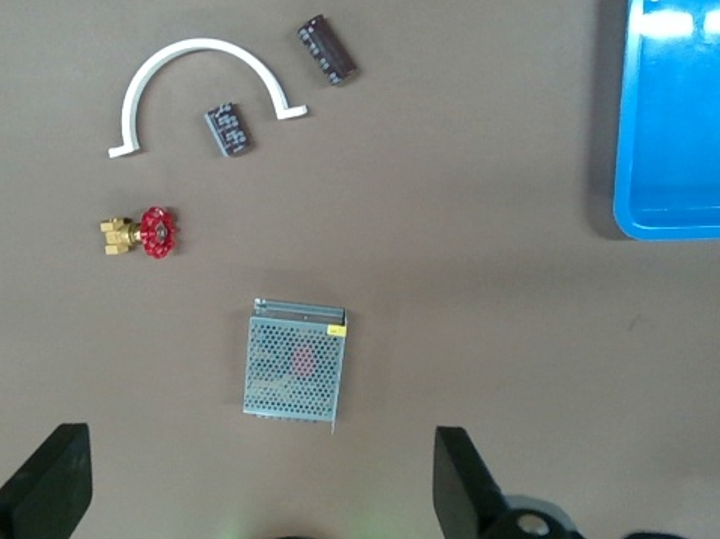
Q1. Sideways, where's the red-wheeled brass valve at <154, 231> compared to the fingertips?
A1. 13.3 centimetres left

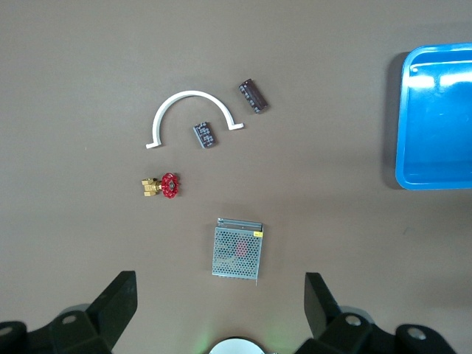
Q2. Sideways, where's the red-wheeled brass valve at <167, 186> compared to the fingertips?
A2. 13.2 centimetres left

